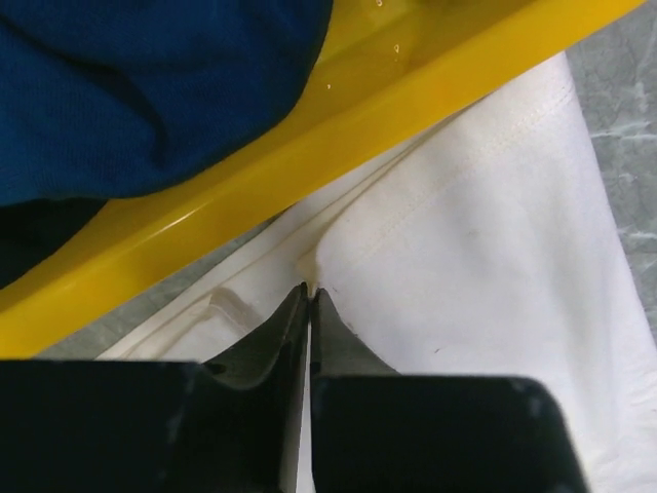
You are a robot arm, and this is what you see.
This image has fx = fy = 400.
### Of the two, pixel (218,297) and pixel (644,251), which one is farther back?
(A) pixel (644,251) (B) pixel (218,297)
(A)

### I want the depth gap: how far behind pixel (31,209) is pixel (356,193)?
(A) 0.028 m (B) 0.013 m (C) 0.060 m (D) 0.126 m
(C)

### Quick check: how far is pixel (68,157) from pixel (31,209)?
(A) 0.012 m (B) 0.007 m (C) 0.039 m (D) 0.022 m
(D)

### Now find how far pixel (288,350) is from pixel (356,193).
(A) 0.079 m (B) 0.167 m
(A)

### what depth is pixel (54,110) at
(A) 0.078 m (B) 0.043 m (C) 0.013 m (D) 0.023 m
(A)

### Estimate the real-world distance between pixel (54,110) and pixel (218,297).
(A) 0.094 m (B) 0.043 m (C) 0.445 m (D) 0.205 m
(A)

